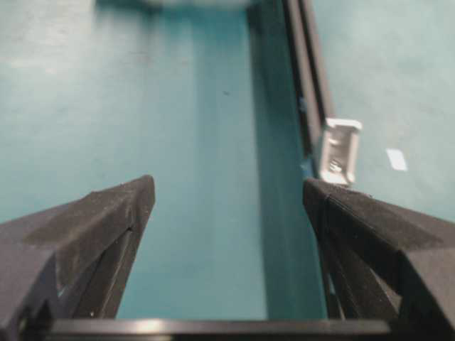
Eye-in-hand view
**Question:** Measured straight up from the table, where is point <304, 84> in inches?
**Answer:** 1.5

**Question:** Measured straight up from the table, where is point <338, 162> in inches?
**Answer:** 1.6

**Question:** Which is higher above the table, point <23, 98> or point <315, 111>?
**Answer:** point <315, 111>

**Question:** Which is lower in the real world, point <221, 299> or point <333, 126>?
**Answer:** point <221, 299>

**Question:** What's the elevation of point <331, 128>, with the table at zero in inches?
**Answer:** 2.4

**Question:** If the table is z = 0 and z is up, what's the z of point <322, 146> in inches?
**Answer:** 2.0

